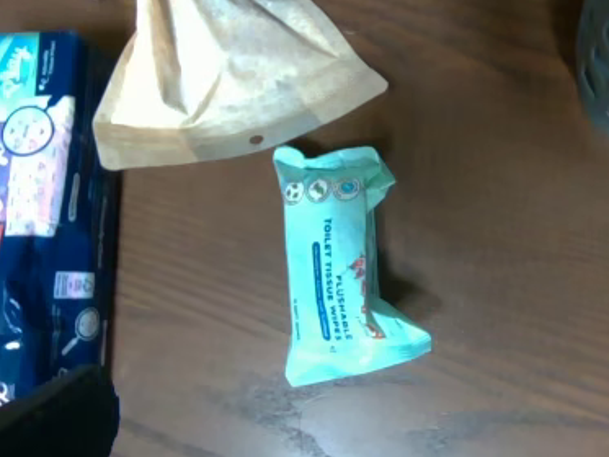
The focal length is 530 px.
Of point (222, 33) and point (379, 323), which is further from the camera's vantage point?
point (222, 33)

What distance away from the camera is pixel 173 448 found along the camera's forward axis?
1.046 feet

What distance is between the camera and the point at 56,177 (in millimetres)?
287

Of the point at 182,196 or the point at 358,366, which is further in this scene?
the point at 182,196

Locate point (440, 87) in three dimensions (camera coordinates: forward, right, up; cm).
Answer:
(30.9, 8.2, 8.5)

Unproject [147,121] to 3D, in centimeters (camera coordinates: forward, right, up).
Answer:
(29.0, -8.2, 5.7)

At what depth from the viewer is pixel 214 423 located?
316 millimetres

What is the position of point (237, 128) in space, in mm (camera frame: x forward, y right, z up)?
(293, -36, 55)

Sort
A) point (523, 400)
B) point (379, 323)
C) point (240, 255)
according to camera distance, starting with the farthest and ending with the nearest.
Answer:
point (240, 255) → point (523, 400) → point (379, 323)

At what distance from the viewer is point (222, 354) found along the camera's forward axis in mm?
318

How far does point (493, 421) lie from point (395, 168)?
0.502ft

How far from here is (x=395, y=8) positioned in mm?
318

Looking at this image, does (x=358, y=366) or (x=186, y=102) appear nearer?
(x=358, y=366)

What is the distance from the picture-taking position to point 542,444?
0.281 m

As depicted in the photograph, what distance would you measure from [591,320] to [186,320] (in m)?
0.232

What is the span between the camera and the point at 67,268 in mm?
298

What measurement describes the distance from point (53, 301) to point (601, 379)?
11.72 inches

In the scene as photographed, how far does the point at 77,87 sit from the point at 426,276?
0.218 metres

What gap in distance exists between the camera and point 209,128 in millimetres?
293

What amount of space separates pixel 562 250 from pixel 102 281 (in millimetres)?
264

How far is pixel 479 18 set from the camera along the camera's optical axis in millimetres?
308

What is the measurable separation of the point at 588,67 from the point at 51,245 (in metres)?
0.288

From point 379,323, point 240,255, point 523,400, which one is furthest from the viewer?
point 240,255
